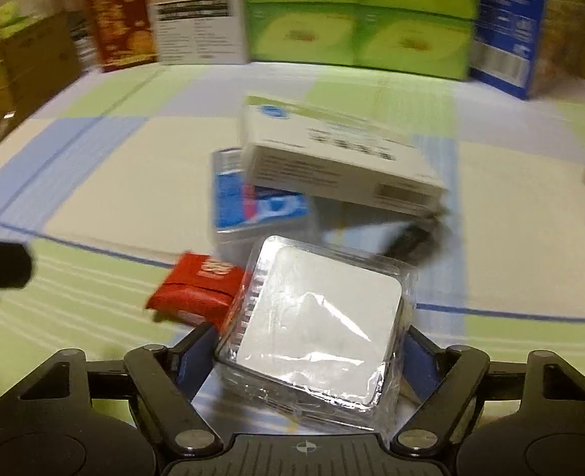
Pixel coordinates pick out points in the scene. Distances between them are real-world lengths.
- distance from pixel column 132, row 187 to pixel column 389, row 17: 312 mm
- camera-nearest of pixel column 389, row 17 and pixel column 197, row 350: pixel column 197, row 350
- farthest of pixel column 174, row 270 and pixel column 5, row 184: pixel column 5, row 184
- Euclidean distance pixel column 564, row 145 to pixel column 174, row 270: 351 mm
- pixel column 35, row 225 range from camera: 241 mm
- straight-line distance pixel column 5, row 184 to pixel column 35, row 225: 101 mm
